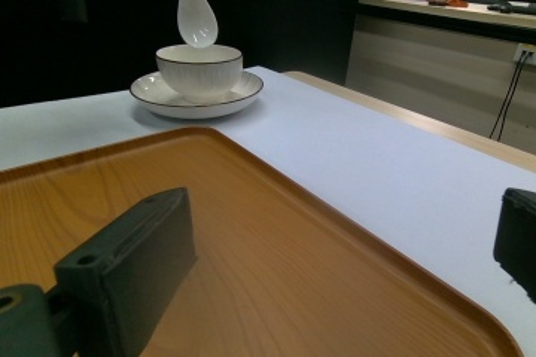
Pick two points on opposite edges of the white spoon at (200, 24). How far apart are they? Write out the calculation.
Physical span ≈ 5.2 cm
Opposite edges: (177, 24), (216, 24)
Span in pixels = 216 − 177 = 39 px
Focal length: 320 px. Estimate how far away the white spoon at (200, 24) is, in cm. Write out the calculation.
Distance from the camera = focal length × physical span ÷ span in pixels = 320 × 5.2 ÷ 39 = 42.7 cm
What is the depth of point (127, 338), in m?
0.063
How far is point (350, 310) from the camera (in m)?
0.199
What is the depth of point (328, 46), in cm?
124.1
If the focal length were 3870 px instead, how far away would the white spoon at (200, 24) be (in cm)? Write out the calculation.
Distance from the camera = focal length × physical span ÷ span in pixels = 3870 × 5.2 ÷ 39 = 516.0 cm
